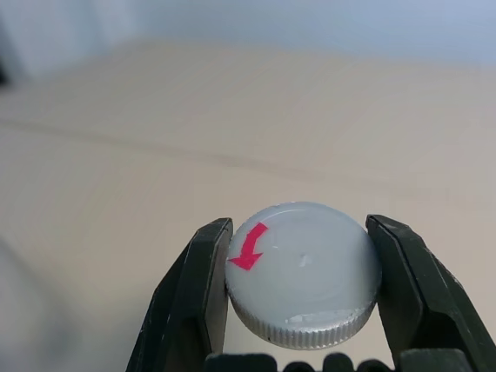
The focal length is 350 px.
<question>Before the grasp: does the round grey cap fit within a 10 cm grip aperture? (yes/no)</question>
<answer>yes</answer>
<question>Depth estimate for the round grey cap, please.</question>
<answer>approximately 10.1 cm</answer>
